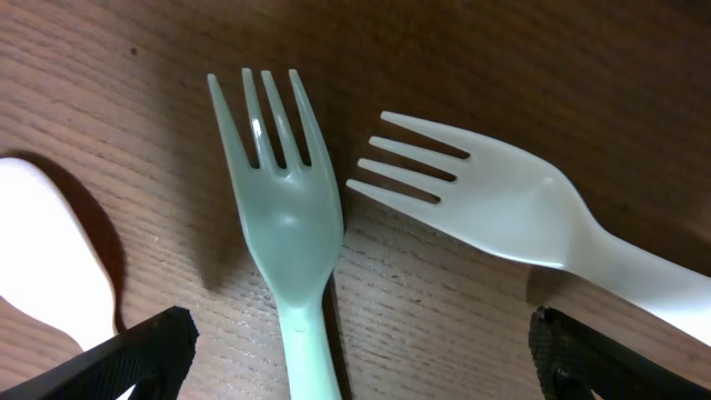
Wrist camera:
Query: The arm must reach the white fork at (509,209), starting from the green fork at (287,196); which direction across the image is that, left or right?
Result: right
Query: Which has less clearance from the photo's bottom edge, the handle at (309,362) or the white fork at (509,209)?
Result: the handle
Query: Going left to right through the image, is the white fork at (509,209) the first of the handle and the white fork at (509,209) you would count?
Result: no
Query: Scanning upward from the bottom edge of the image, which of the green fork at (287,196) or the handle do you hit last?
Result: the green fork
